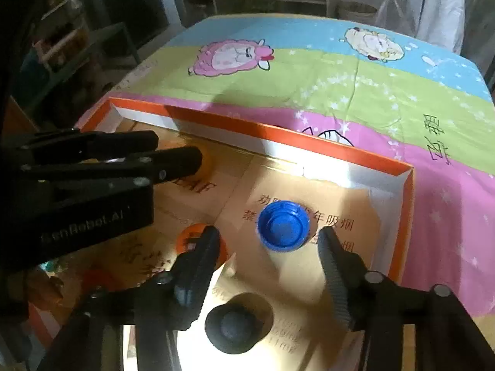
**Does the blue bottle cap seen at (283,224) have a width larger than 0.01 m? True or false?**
true

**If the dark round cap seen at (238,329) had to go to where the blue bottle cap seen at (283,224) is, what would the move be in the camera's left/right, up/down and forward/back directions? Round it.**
right 0.02 m / up 0.05 m / forward 0.04 m

